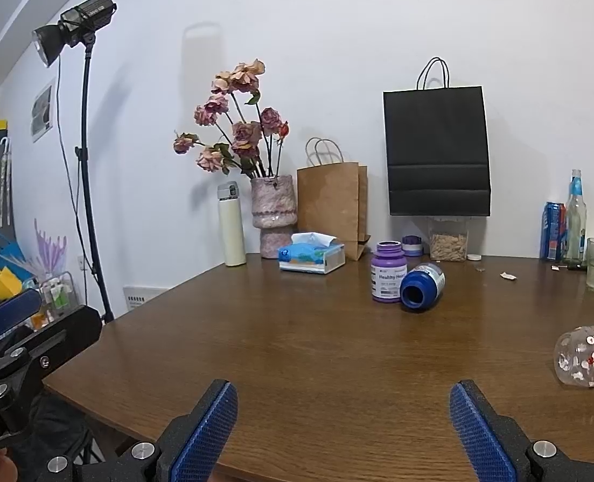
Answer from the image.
The spot at pixel (435, 80) sits 78.3 cm from the camera.
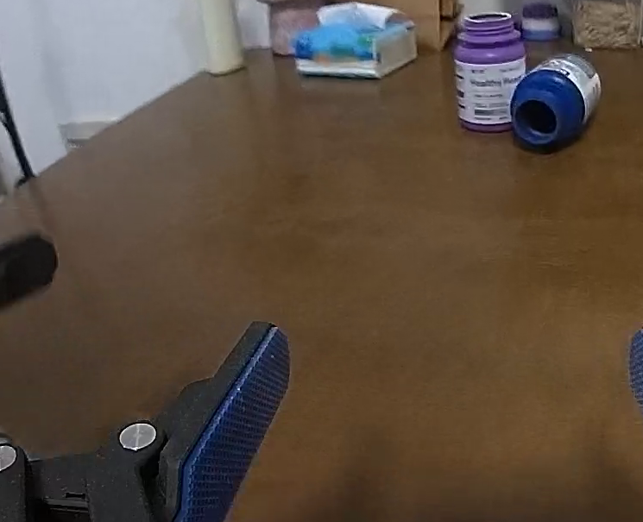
The spot at pixel (473, 259) sits 29.8 cm from the camera.
